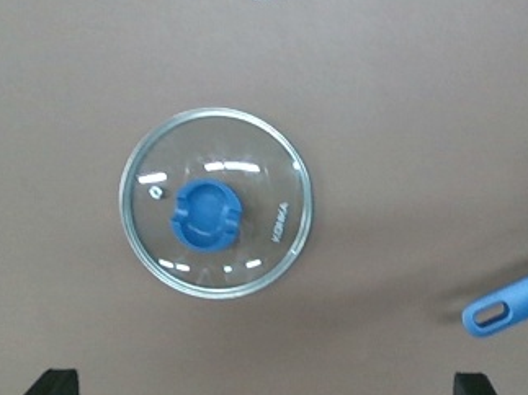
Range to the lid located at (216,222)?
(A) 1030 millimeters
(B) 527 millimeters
(B)
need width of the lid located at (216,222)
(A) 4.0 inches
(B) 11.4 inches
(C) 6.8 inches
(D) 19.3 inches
(C)
